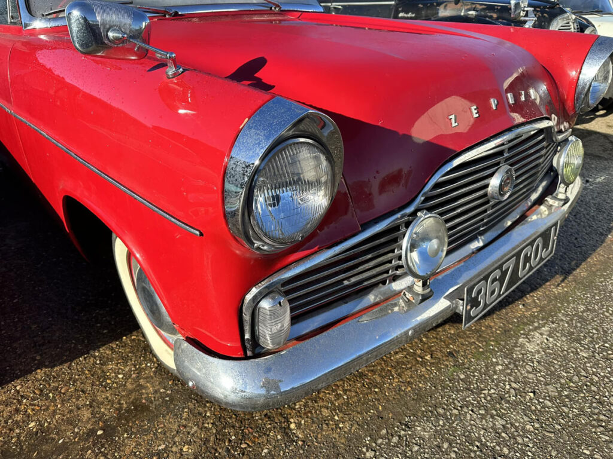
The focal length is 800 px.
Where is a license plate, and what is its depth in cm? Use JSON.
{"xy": [507, 275], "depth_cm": 214.7}
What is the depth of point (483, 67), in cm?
209.3
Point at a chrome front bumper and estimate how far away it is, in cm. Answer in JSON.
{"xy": [349, 334], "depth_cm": 184.5}
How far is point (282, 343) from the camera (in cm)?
176.7
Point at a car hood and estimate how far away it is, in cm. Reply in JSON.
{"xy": [372, 86], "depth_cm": 192.2}
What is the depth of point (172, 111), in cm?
170.5
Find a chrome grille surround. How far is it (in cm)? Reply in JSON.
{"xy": [382, 237], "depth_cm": 187.6}
